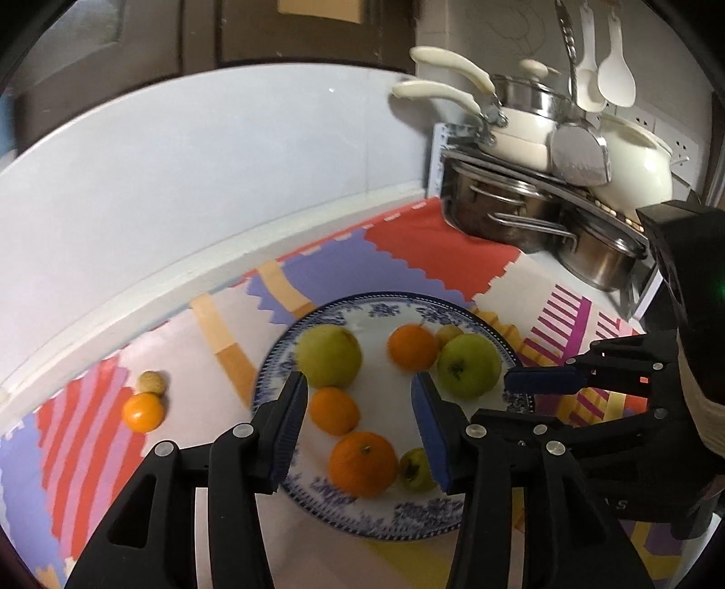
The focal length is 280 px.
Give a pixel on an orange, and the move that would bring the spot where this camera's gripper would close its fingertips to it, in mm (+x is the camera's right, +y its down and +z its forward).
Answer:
[411,347], offset (39, -5, 74)

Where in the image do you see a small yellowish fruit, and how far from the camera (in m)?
(151, 382), 0.184 m

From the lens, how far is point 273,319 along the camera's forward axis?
0.887ft

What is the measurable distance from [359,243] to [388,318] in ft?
0.464

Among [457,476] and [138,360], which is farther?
[138,360]

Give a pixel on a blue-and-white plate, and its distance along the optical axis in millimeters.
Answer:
(399, 312), 264 millimeters

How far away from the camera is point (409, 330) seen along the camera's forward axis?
21.1cm

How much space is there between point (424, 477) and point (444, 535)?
48 millimetres

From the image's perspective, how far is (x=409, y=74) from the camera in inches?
14.29

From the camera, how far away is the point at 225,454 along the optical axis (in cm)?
6.4

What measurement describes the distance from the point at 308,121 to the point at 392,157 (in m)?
0.156

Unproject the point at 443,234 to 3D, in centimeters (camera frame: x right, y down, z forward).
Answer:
(12.8, -11.1, 40.0)

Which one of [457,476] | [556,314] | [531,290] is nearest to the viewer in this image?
[457,476]

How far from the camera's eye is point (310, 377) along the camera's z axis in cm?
18.9

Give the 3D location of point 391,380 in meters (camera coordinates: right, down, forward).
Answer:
(0.026, 0.058, 0.215)

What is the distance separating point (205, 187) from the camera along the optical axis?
0.746 feet

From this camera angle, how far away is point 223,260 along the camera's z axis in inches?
10.74

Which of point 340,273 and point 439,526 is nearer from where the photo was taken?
point 439,526

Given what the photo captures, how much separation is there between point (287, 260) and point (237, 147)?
14.5 cm

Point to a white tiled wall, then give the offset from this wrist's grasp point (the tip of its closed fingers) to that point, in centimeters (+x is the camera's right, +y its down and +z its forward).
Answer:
(204,167), offset (-15.0, -17.0, 8.4)

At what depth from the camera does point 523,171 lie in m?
0.297
